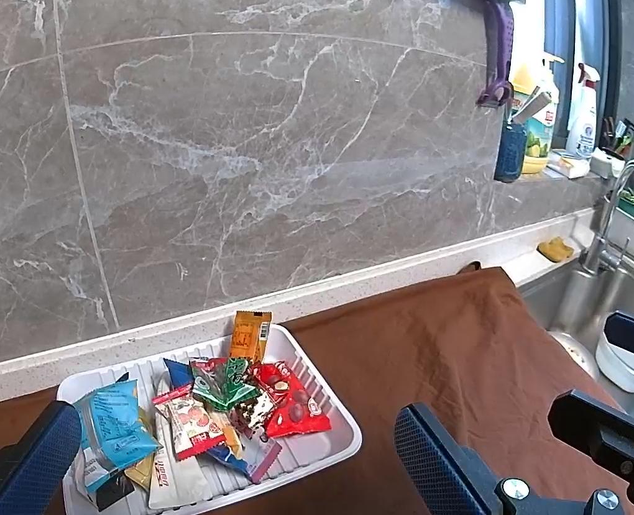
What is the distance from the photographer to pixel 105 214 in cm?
31.2

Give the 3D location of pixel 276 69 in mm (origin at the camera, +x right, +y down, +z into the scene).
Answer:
(-31, -182, 338)

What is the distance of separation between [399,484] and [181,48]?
44.1 centimetres

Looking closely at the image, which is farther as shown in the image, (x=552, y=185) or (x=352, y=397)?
(x=552, y=185)

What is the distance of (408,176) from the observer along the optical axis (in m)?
0.492

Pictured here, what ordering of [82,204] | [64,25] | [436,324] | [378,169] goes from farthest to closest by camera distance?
1. [436,324]
2. [378,169]
3. [82,204]
4. [64,25]

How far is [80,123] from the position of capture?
26.5 cm

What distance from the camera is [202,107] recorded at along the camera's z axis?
318mm

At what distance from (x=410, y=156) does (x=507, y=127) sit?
0.789 ft

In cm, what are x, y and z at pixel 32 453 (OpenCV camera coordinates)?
(-6.6, 4.7, 6.3)

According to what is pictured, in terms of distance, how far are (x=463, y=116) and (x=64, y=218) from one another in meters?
0.513

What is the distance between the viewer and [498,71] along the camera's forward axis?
46.6 centimetres

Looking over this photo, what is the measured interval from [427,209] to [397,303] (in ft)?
0.467

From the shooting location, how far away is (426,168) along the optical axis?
50.4cm

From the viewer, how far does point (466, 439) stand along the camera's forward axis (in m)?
0.355

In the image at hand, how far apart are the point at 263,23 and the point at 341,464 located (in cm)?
42.1

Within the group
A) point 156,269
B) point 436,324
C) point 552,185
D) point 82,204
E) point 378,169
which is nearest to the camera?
point 82,204

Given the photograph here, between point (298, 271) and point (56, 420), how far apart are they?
1.293 feet

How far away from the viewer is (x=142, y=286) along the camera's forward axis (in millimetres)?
367

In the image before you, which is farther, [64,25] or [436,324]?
[436,324]

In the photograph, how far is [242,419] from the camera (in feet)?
1.047

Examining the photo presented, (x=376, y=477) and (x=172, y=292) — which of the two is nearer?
(x=376, y=477)

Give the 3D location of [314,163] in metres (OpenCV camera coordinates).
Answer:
(0.000, -0.102, 0.411)
